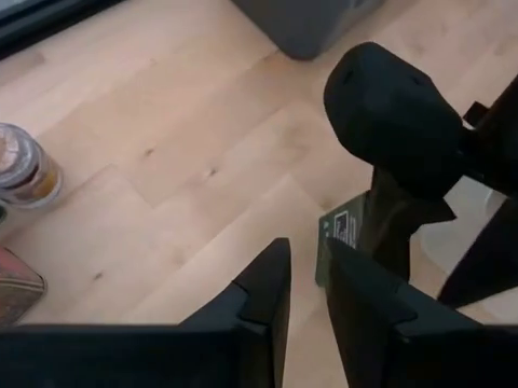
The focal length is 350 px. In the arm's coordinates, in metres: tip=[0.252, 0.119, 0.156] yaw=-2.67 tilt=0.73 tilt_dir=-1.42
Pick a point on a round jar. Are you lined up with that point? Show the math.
Round jar: at (3, 161)
Spot straight below the gripper: (225, 294)
Offset right in the picture ≈ -0.135 m
Offset up in the picture ≈ 0.064 m
Picture right, in the arm's axes = (cos(yaw), sin(yaw)) = (cos(-2.67), sin(-2.67)) = (-0.891, -0.454)
Picture up, in the arm's axes = (-sin(yaw), cos(yaw)) = (0.454, -0.891)
Move = offset right × picture right + offset up × picture up = -0.135 × (-0.891, -0.454) + 0.064 × (0.454, -0.891) = (0.149, 0.004) m
Target = tip + move = (0.252, 0.119) + (0.149, 0.004) = (0.401, 0.123) m
Distance to move = √(0.149² + 0.004²) = 0.149 m
Lined up (within 0.02 m)? 0.149 ≥ 0.02, so no
